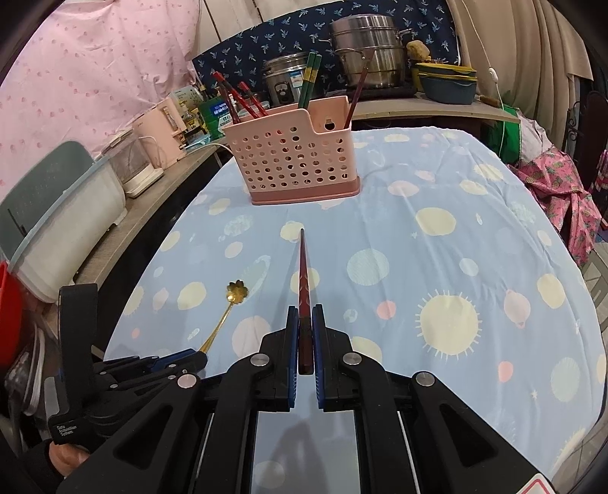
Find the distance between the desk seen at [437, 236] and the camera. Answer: 9.7 inches
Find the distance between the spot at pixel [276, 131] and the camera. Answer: 11.4 inches
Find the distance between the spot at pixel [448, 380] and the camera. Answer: 5.8 inches
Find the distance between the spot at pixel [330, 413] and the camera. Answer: 6.2 inches
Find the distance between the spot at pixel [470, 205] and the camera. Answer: 10.5 inches
